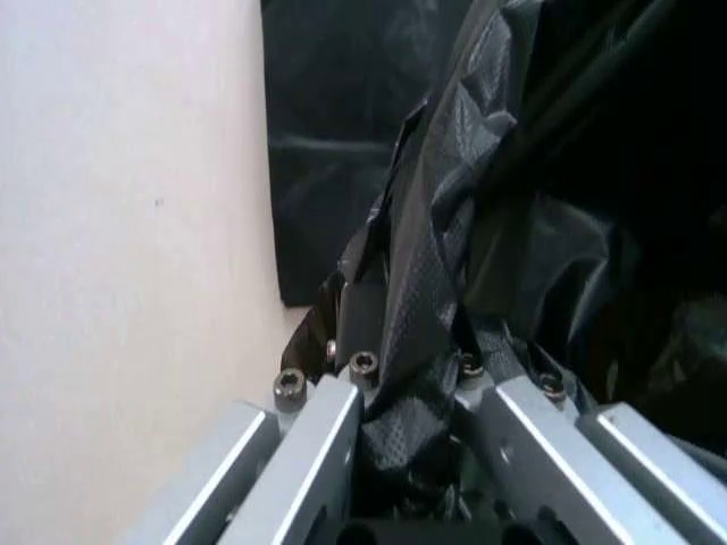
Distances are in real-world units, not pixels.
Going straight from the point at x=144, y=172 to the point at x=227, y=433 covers 0.335 m.
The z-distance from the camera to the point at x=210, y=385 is 0.388 m.
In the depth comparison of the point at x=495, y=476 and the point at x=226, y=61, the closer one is the point at x=495, y=476.
